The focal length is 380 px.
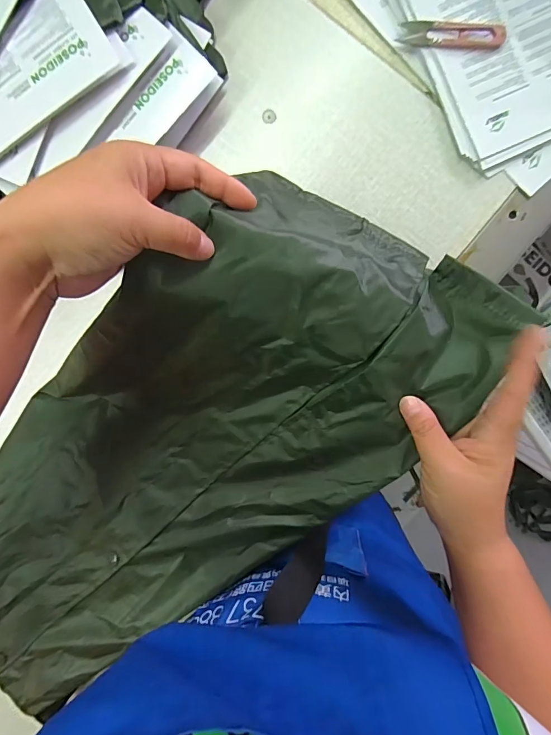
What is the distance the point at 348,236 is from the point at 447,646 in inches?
9.79

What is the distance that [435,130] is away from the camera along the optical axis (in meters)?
0.387

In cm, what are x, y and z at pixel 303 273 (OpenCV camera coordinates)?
(1.8, -6.0, 24.4)

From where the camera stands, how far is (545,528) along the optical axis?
1.340 metres

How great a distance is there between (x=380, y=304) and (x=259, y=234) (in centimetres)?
9.3

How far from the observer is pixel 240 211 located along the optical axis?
245 mm

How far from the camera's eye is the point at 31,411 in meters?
0.348

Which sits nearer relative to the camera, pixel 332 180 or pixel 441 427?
pixel 441 427

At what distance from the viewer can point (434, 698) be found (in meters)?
0.165

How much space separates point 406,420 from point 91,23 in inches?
16.88

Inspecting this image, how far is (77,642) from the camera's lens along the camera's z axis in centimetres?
36.6

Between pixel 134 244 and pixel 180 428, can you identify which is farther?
pixel 180 428

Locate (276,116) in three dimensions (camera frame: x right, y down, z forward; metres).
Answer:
(0.001, -0.263, 0.397)

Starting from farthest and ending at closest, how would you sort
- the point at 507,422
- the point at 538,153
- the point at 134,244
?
the point at 538,153 → the point at 507,422 → the point at 134,244

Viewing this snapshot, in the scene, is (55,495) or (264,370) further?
(55,495)

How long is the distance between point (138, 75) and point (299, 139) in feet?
0.528

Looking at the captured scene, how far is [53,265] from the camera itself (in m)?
0.194

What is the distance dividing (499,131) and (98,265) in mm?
402

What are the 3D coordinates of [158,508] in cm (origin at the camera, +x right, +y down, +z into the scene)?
(-10.4, 12.5, 33.6)

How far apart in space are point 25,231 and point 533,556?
177.4 cm

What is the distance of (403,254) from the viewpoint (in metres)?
0.280

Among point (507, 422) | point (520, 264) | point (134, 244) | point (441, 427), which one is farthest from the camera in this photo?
point (520, 264)

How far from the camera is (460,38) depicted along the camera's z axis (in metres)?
0.374
